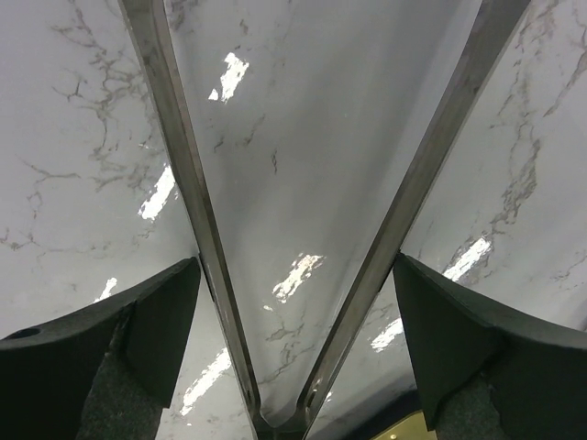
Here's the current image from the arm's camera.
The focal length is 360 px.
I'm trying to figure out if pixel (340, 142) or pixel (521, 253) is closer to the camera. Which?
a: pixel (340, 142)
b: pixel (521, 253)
a
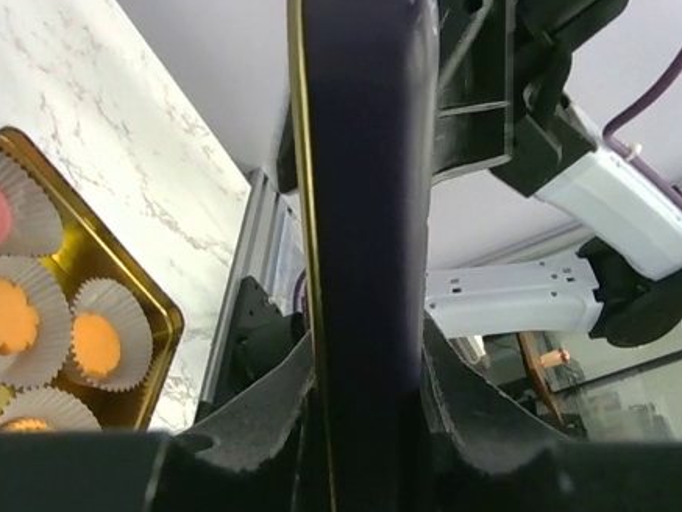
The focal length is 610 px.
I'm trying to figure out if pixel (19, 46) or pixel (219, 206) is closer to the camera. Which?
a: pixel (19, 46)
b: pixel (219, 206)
a
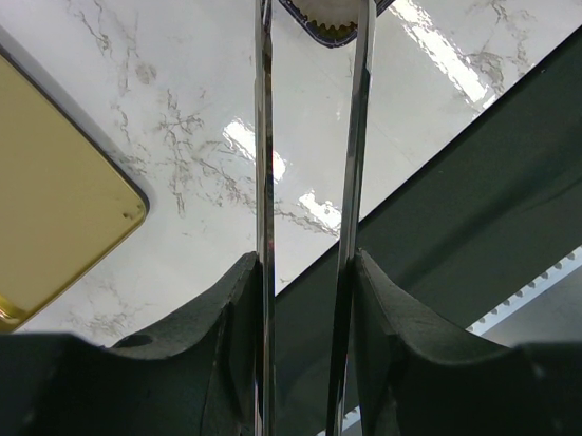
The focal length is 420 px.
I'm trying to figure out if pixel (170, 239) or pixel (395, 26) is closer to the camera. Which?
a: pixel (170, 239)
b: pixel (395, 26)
b
